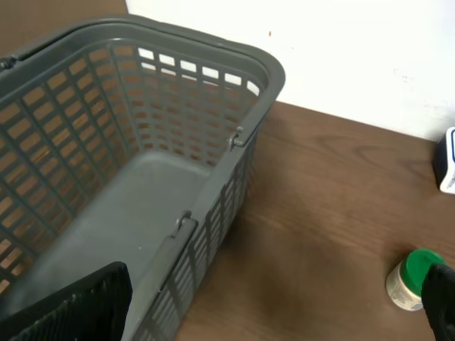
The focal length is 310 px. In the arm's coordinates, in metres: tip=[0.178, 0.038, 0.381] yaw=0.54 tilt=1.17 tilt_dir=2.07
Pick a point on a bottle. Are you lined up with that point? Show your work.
Bottle: pixel (406, 278)
Going straight down, the gripper lands: below the image
Offset right in the image ≈ 0.224 m
Offset up in the image ≈ 0.135 m
Image right, in the arm's axes = (cos(yaw), sin(yaw)) = (cos(0.54), sin(0.54)) = (0.858, 0.514)
Image up, in the arm's axes = (-sin(yaw), cos(yaw)) = (-0.514, 0.858)
Move = offset right · image right + offset up · image up = 0.224 · (0.858, 0.514) + 0.135 · (-0.514, 0.858) = (0.123, 0.231) m
New position = tip + move = (0.178, 0.038) + (0.123, 0.231) = (0.301, 0.269) m
Distance to move = √(0.123² + 0.231²) = 0.262 m
Lined up (within 0.02 m)? 0.262 ≥ 0.02, so no
